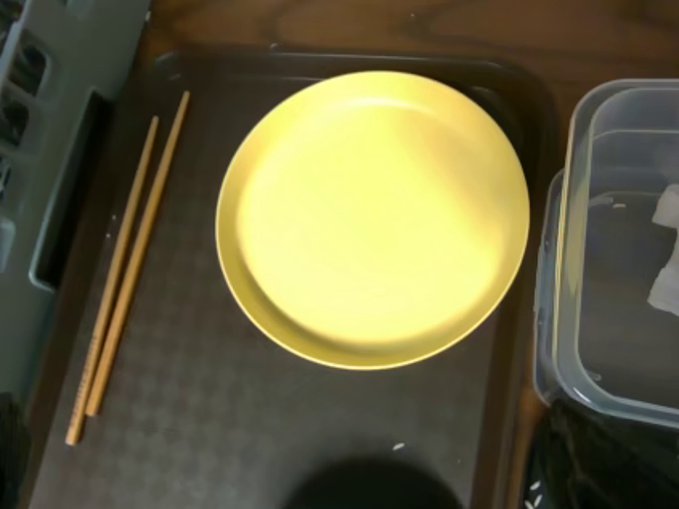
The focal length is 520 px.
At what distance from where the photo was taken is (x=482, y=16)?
356 mm

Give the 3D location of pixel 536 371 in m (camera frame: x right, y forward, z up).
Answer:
(0.105, 0.293, -0.063)

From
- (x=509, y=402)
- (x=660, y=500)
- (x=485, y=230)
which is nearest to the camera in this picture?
(x=660, y=500)

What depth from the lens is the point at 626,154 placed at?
0.878ft

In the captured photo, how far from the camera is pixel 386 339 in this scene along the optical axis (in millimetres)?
311

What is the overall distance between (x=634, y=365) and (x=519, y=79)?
0.179m

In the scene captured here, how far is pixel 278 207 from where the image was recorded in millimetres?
343

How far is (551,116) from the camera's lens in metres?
0.329

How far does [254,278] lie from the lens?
0.332 metres

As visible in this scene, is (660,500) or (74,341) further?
(74,341)

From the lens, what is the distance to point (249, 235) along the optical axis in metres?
0.340

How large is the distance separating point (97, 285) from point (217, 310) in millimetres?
95

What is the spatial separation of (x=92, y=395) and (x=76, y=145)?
0.583ft

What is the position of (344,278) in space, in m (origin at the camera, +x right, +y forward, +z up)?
(0.002, 0.325, -0.015)

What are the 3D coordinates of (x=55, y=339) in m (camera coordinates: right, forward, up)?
(-0.201, 0.347, -0.060)

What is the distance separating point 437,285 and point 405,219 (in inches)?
1.77

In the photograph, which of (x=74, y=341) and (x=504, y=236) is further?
(x=74, y=341)

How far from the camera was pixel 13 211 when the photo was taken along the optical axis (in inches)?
12.40

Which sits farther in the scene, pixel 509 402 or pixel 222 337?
pixel 222 337

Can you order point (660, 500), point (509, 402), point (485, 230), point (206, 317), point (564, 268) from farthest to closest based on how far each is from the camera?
point (206, 317), point (485, 230), point (509, 402), point (564, 268), point (660, 500)

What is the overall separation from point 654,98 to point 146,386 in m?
0.313

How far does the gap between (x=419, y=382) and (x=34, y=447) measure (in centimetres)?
26.3

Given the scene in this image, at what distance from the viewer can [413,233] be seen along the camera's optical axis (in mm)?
324
